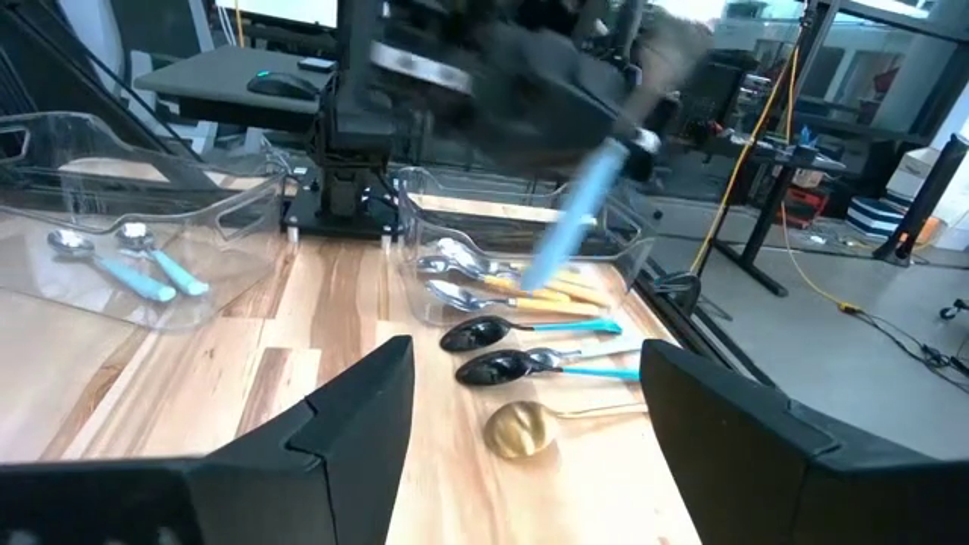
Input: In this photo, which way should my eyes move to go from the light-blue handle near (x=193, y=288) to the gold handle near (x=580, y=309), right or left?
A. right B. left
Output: A. right
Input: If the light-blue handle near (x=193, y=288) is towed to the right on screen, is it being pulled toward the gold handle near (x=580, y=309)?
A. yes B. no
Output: A. yes
